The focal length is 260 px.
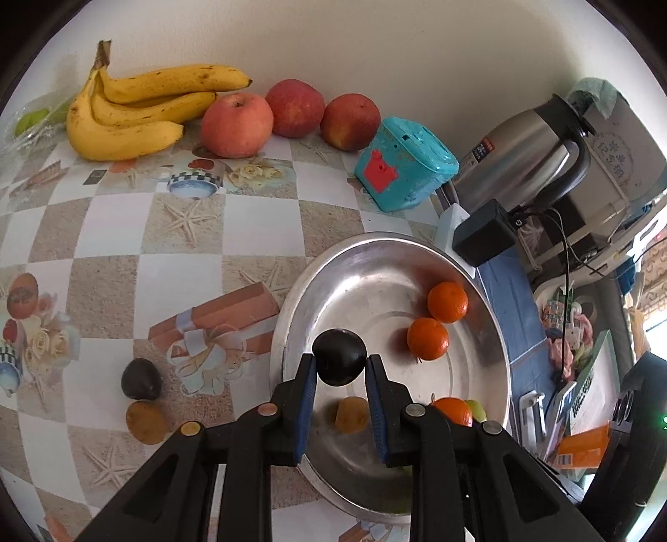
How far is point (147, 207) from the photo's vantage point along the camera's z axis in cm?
15.9

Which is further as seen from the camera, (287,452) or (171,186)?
(171,186)

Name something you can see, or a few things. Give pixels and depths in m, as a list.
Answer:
- dark plum [340,357]: 0.113 m
- table [179,267]: 0.157 m
- checked tablecloth [175,234]: 0.163 m

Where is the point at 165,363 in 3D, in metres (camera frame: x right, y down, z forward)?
(-0.110, 0.045, 0.132)

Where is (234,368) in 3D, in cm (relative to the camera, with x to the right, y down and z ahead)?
(-6.7, 4.8, 15.2)

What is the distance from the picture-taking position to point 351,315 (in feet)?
0.660

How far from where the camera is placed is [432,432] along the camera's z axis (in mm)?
65

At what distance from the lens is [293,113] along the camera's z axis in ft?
0.738

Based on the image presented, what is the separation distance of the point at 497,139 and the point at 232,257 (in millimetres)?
381

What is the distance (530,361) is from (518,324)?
0.202ft

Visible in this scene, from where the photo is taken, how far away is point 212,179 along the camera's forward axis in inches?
7.68

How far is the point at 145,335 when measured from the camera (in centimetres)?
13.2

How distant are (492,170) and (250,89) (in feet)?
1.184

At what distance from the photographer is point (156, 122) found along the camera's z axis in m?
0.156

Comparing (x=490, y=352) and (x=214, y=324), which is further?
(x=490, y=352)

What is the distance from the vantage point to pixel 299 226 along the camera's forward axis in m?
0.214

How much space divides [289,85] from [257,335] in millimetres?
268
